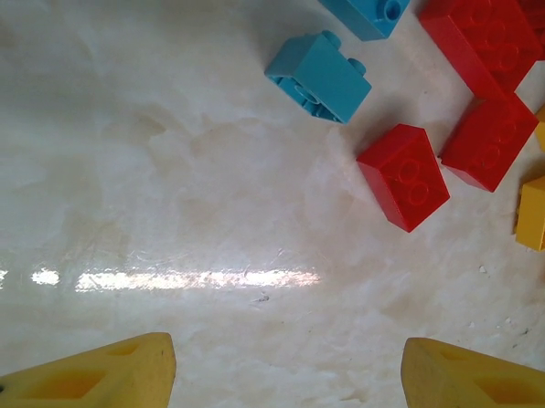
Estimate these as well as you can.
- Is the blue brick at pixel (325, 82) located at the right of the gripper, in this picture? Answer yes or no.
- Yes.
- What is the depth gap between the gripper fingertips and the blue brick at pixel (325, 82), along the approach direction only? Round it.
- 8 cm.
